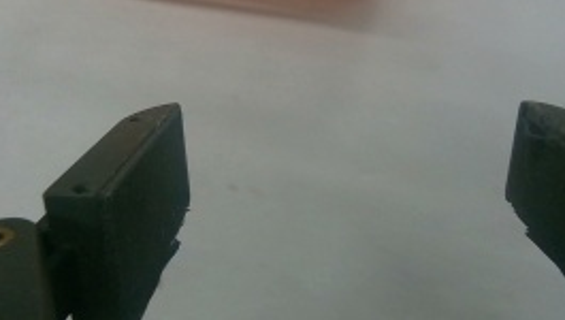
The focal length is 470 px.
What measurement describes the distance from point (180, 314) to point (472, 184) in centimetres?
9.6

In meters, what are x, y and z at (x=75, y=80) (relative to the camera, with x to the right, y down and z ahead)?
(-0.074, -0.029, 0.170)

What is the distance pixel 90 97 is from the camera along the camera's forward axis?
167 mm

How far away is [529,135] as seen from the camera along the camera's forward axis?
8.6 centimetres

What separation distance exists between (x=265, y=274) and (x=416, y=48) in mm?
97

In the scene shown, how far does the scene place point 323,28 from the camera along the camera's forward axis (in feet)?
0.571

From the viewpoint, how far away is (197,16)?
0.180 metres

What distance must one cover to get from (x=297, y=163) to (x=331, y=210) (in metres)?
0.019

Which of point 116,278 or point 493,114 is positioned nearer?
point 116,278

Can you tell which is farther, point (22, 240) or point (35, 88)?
point (35, 88)

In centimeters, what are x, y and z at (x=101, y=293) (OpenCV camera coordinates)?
(-2.7, 2.0, 7.3)

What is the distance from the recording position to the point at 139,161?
7.9 cm

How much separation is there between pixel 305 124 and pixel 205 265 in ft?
0.182

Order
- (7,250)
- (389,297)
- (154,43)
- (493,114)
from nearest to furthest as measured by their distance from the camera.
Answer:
1. (7,250)
2. (389,297)
3. (493,114)
4. (154,43)

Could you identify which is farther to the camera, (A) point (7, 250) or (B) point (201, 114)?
(B) point (201, 114)

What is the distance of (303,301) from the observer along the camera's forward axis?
133 mm

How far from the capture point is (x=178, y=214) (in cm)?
9.4

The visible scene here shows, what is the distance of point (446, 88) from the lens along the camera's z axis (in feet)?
0.525

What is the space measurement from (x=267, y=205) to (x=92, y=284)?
77 mm

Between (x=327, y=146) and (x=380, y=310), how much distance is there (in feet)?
0.176

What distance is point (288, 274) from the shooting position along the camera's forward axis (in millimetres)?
137

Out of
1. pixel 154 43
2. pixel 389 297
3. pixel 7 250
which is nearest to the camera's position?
pixel 7 250

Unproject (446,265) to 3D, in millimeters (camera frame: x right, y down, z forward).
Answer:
(48, 31, 135)
